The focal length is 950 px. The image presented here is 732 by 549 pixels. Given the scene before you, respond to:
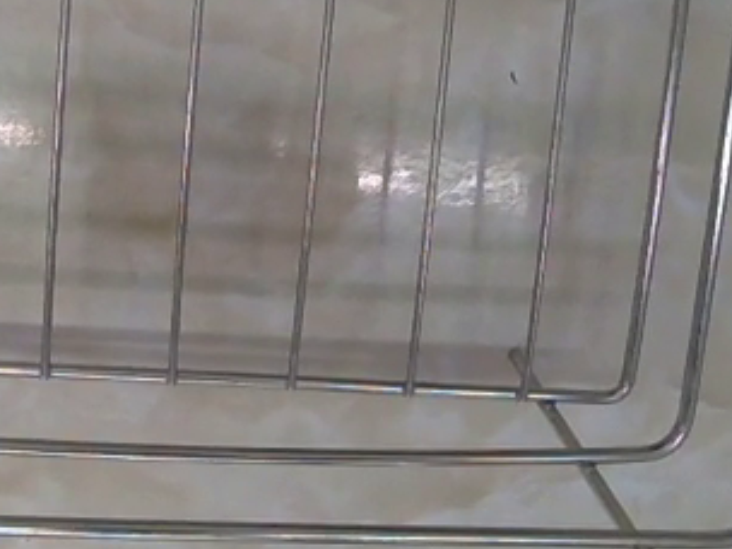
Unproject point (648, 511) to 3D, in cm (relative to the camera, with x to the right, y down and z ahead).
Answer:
(8.4, 7.0, 29.6)

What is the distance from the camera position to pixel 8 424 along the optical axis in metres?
0.253

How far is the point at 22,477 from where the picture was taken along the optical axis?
258 millimetres

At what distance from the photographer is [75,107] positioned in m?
0.237

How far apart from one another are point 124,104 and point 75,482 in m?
0.104

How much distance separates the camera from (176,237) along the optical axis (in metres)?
0.249

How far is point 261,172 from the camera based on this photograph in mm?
250

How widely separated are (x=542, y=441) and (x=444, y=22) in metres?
0.124

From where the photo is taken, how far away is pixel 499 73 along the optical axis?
255 mm

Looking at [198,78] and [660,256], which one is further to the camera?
[660,256]

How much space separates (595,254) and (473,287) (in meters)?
0.036

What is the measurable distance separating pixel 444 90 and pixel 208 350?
0.095 meters

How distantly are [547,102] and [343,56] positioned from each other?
58 mm

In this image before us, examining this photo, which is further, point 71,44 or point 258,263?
point 258,263

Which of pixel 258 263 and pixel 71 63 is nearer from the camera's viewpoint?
pixel 71 63

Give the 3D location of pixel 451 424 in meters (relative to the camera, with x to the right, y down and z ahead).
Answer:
(0.024, 0.042, 0.277)

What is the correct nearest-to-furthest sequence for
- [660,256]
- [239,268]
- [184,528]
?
[184,528] → [239,268] → [660,256]

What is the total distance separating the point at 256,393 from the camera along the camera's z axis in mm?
265

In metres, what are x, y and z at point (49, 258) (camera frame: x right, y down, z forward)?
(-0.082, -0.004, 0.243)

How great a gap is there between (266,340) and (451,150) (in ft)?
0.237

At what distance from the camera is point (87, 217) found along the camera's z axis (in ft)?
0.801

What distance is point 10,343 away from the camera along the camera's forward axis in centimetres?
24.8

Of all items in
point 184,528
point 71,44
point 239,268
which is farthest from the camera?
point 239,268
